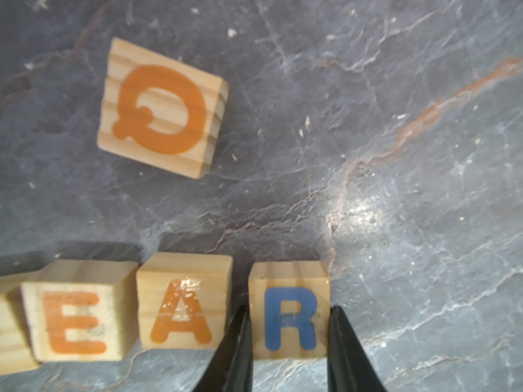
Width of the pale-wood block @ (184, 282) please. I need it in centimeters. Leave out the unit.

3.1

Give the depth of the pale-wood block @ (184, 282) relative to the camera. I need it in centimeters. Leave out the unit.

7.9

